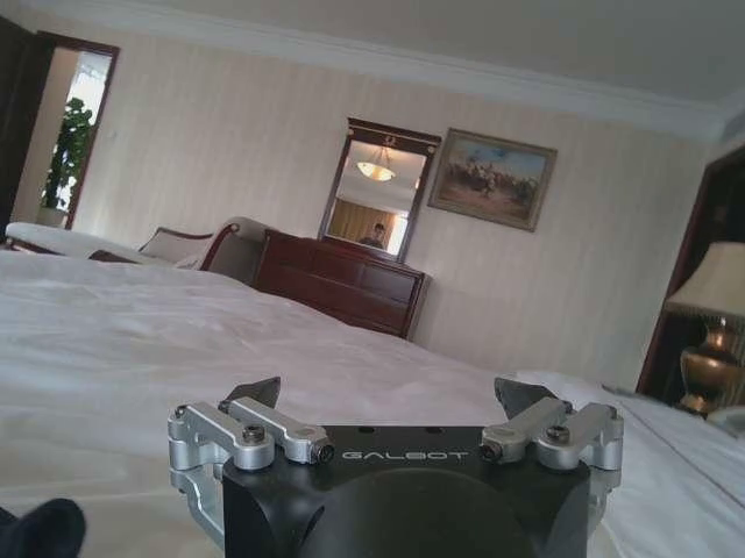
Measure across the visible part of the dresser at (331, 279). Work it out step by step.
True span ≈ 116.5 cm
Edges: (261, 257), (420, 308)
Span in the image = √((420 - 261)² + (308 - 257)²) = 167 px
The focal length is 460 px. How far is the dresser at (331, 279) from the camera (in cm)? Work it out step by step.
Depth = focal length · true span / span in the image = 460 · 116.5 / 167 = 320.9 cm
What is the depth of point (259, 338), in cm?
86.7
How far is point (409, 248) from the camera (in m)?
3.467
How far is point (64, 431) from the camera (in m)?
0.368
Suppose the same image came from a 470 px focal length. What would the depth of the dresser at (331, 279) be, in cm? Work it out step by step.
Depth = focal length · true span / span in the image = 470 · 116.5 / 167 = 327.9 cm
